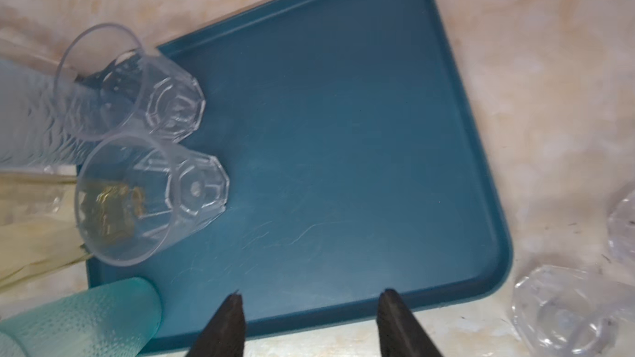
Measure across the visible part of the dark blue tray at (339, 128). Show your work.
Real size ≈ 28.3 cm
Edge pixels: (224, 20), (320, 325)
Size in pixels = sqrt((320 - 224)^2 + (325 - 20)^2) = 320 px
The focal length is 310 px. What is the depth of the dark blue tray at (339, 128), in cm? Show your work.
Depth = focal length * real size / size in pixels = 310 * 28.3 / 320 = 27.4 cm
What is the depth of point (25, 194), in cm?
22.0
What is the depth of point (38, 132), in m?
0.24
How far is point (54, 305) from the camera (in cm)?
23.3
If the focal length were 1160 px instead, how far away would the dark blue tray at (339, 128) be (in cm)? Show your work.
Depth = focal length * real size / size in pixels = 1160 * 28.3 / 320 = 102.6 cm
